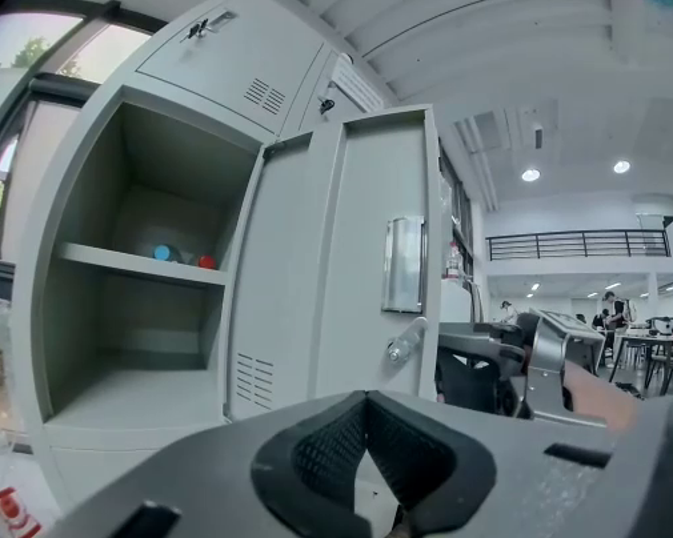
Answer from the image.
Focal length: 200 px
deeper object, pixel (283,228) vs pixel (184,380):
Pixel (184,380)
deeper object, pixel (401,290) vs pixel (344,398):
Pixel (401,290)
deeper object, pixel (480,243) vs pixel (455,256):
Pixel (480,243)
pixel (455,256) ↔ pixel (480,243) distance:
5461 millimetres
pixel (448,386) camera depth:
153 millimetres
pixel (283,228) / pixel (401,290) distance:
166 millimetres
